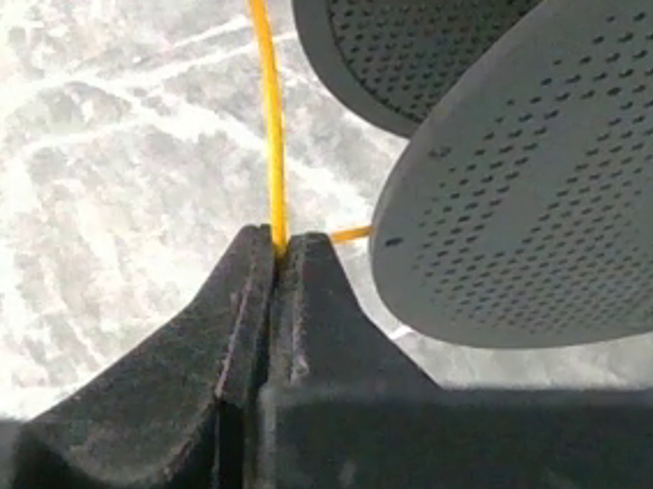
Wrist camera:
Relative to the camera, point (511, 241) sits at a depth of 186 millimeters.
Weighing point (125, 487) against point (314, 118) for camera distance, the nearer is point (125, 487).
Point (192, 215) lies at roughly 378 millimeters from the camera.
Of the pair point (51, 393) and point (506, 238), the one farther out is point (51, 393).
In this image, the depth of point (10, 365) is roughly 390 millimeters.
